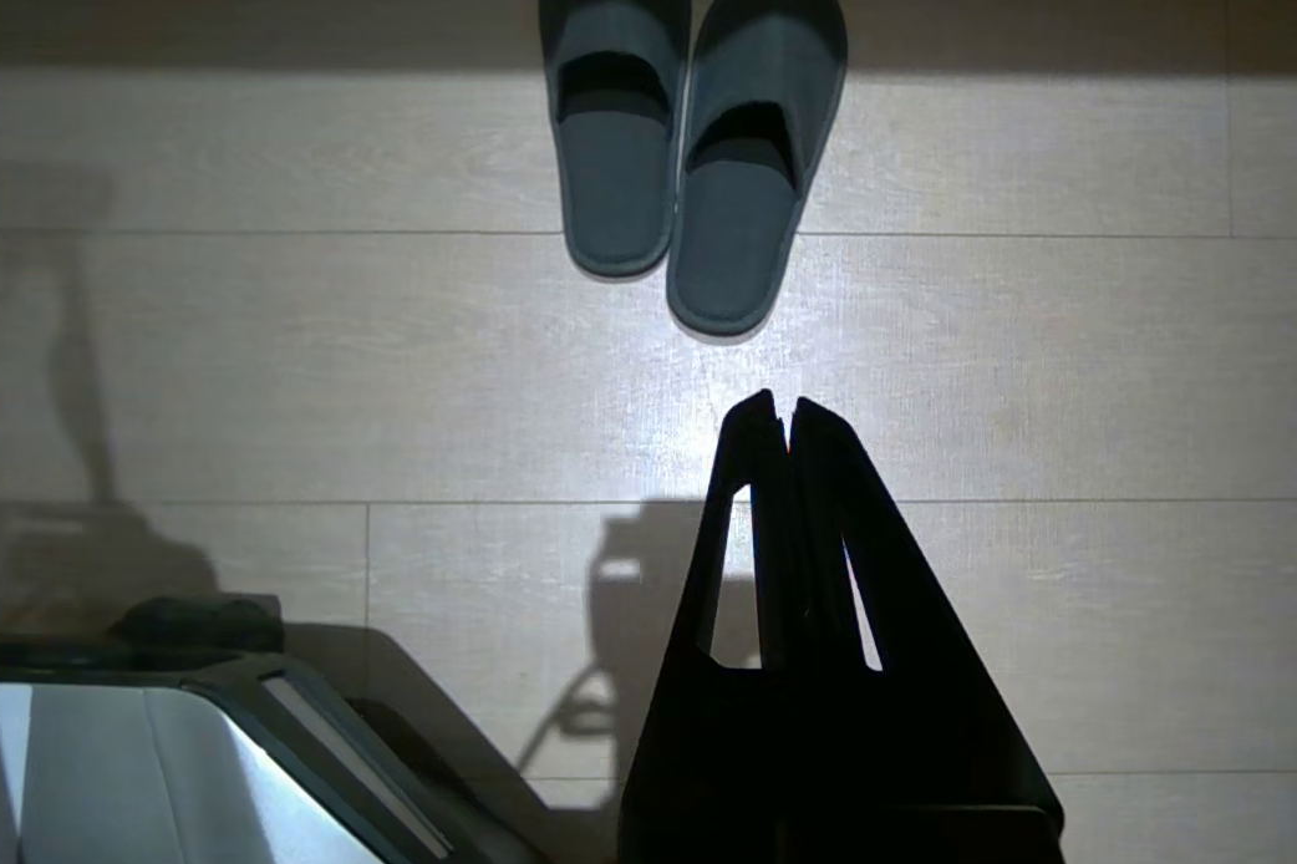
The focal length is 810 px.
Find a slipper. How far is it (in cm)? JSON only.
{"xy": [611, 39], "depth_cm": 51.9}
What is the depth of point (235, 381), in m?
0.574
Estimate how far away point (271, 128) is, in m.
0.582
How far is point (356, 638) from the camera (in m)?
0.566
